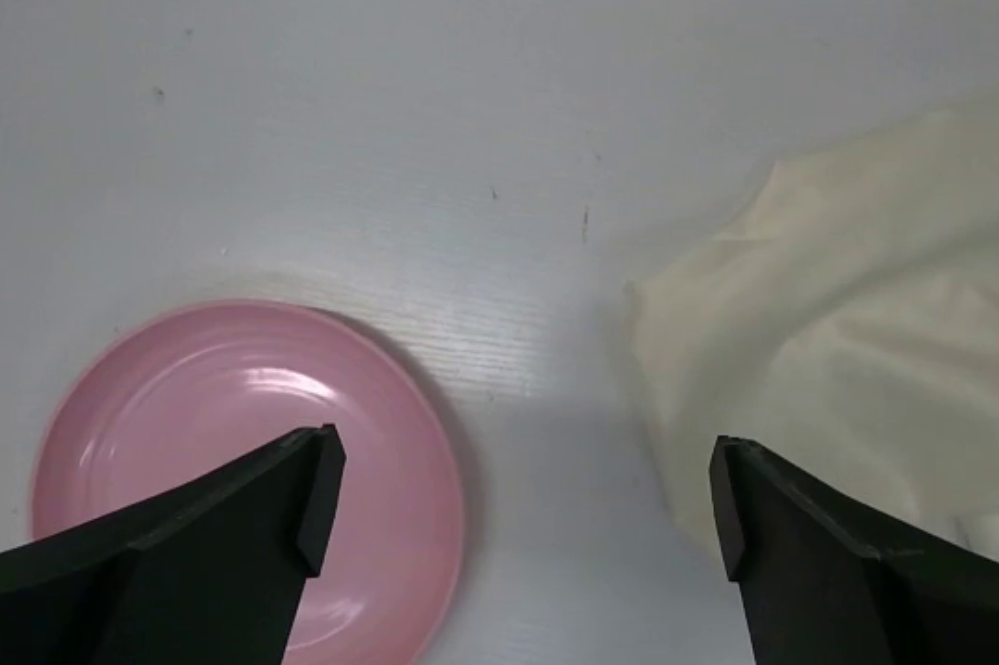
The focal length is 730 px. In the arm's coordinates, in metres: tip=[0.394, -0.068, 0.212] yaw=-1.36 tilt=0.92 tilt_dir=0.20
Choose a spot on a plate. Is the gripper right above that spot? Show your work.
Plate: pixel (202, 386)
Spot straight below the gripper: (535, 419)
Error right in the picture ≈ -0.157 m
Error up in the picture ≈ 0.015 m
Picture right, in the arm's axes = (cos(yaw), sin(yaw)) = (cos(-1.36), sin(-1.36)) = (0.209, -0.978)
Picture up, in the arm's axes = (-sin(yaw), cos(yaw)) = (0.978, 0.209)
Move = error right × picture right + error up × picture up = -0.157 × (0.209, -0.978) + 0.015 × (0.978, 0.209) = (-0.018, 0.157) m
Target = tip + move = (0.394, -0.068) + (-0.018, 0.157) = (0.376, 0.089) m
Length of the move = √((-0.018)² + 0.157²) = 0.158 m
Lined up (within 0.02 m)? 0.158 ≥ 0.02, so no
